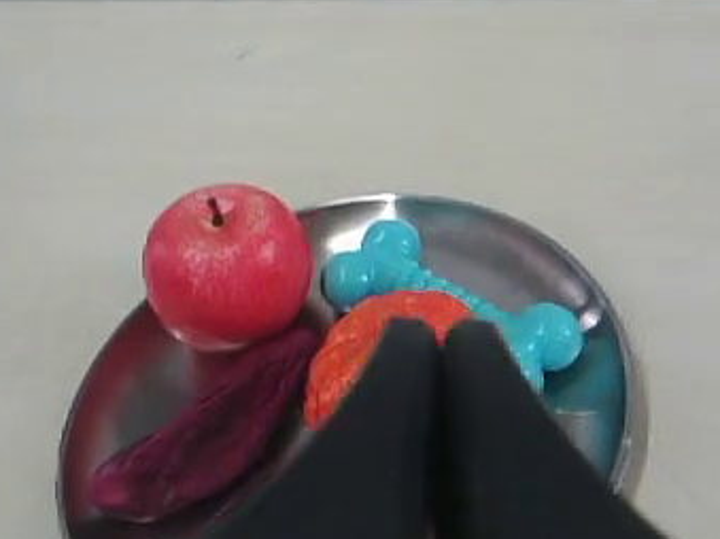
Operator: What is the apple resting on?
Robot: The apple is resting on the round metal plate.
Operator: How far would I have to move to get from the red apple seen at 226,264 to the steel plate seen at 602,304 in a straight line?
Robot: ~17.7 cm.
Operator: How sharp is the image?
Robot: Somewhat soft, with blurry gripper fingers.
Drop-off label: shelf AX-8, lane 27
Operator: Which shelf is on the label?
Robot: The label says shelf AX-8.
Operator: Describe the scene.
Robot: A round, shiny metal plate sits on a pale surface, holding a red apple, a long purple item, a bumpy orange item and a turquoise bone shape. Dark gripper fingers reach in from the bottom, in front of the orange item.
